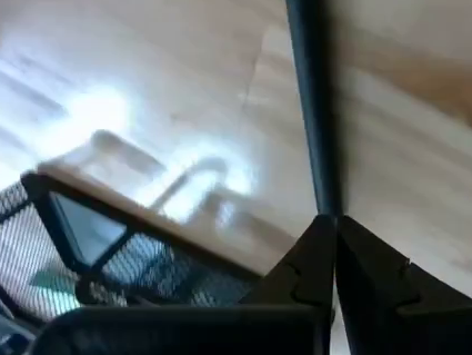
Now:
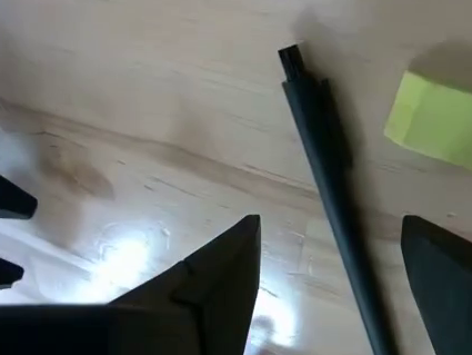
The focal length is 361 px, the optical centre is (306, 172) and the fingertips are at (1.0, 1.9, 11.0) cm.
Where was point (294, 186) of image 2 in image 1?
out of view
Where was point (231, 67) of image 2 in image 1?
out of view
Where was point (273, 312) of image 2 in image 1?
[224, 150]
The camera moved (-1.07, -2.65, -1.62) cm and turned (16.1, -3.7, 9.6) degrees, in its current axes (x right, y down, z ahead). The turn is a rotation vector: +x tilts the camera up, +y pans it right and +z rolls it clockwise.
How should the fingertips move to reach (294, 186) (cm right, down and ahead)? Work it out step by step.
Match in image 1: out of view, so can't triangulate
Depth ~ 13.4 cm
Right of the camera = (x - centre x) * depth / focal length = (294 - 306) * 13.4 / 361 = -0.4 cm
Down from the camera = (y - centre y) * depth / focal length = (186 - 172) * 13.4 / 361 = 0.5 cm
From the fingertips = (right, down, depth) - fingertips = (-0.4, 0.5, 13.4) - (1.0, 1.9, 11.0) = (-1.4, -1.4, 2.4) cm
Is that point where the fingertips would close? no
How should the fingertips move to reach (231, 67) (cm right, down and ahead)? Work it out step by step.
Match in image 1: out of view, so can't triangulate
Depth ~ 12.1 cm
Right of the camera = (x - centre x) * depth / focal length = (231 - 306) * 12.1 / 361 = -2.5 cm
Down from the camera = (y - centre y) * depth / focal length = (67 - 172) * 12.1 / 361 = -3.5 cm
From the fingertips = (right, down, depth) - fingertips = (-2.5, -3.5, 12.1) - (1.0, 1.9, 11.0) = (-3.5, -5.4, 1.1) cm
Is that point where the fingertips would close? no
